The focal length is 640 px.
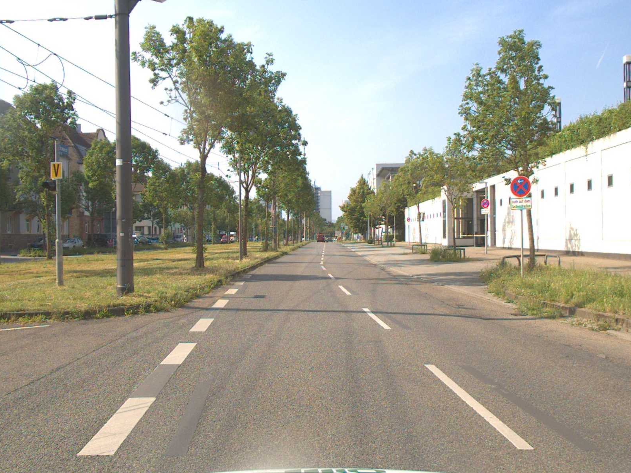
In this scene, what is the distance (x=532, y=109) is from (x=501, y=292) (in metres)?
7.46

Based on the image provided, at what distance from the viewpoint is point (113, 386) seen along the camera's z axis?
6701 mm

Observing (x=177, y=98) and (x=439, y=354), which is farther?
(x=177, y=98)

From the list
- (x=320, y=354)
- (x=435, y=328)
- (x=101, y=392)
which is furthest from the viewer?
(x=435, y=328)

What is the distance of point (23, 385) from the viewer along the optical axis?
6.67 metres

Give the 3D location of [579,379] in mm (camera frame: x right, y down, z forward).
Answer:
(2952, 1523, 7193)

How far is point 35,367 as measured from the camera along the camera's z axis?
7506mm

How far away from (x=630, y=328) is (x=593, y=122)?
80.3ft

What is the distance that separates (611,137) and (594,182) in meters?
2.80

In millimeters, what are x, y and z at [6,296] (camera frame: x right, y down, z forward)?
(-7221, 1338, 14751)

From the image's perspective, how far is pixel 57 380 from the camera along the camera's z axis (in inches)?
273

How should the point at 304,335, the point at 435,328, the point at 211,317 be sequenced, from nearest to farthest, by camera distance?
the point at 304,335 < the point at 435,328 < the point at 211,317

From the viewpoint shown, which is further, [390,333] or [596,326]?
[596,326]

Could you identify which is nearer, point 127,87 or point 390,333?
point 390,333

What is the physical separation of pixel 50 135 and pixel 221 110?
16746 millimetres

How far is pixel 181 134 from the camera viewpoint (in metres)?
20.9

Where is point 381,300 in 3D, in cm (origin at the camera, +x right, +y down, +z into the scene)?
(165, 152, 1586)

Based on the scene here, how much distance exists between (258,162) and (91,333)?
25094 millimetres

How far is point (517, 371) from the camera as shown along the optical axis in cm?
766

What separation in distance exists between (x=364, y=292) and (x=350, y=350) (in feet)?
30.8

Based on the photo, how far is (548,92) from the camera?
73.0 ft

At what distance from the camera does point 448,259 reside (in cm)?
3411

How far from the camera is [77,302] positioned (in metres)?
12.6
